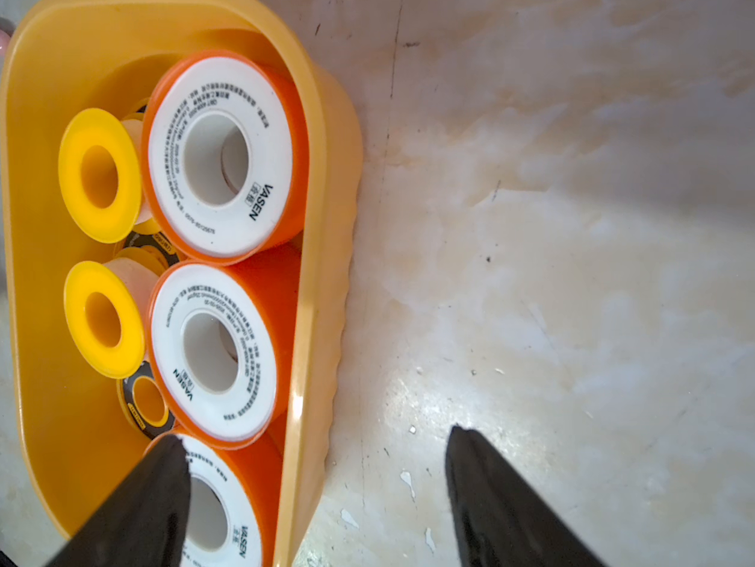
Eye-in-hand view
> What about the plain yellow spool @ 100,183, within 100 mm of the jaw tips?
No.
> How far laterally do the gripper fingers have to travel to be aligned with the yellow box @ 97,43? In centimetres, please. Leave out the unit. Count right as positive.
-10.1
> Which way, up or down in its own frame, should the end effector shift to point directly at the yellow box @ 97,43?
up
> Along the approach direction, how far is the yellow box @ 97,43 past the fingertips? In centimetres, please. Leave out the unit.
13.2
